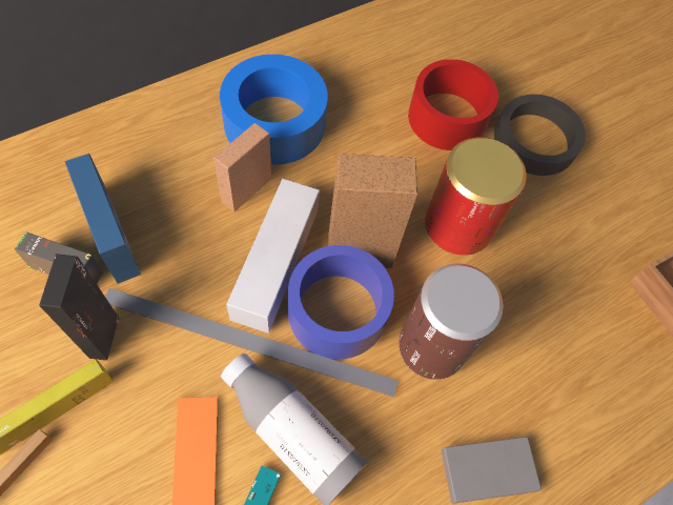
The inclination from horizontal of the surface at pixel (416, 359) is 90°.
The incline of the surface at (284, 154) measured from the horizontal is 90°.
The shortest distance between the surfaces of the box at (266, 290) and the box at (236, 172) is 2.6 cm.
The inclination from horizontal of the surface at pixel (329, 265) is 90°.
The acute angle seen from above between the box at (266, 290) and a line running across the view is 72°.
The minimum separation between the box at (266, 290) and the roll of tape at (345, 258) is 0.6 cm.
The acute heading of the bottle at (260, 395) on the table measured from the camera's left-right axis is 45°.
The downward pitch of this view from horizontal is 63°.
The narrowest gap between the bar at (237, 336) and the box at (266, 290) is 0.6 cm.
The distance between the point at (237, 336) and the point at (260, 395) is 8.5 cm.
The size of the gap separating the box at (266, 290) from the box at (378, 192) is 2.0 cm.
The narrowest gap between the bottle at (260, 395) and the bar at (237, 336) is 1.9 cm.
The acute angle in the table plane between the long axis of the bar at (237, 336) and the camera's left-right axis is 17°.
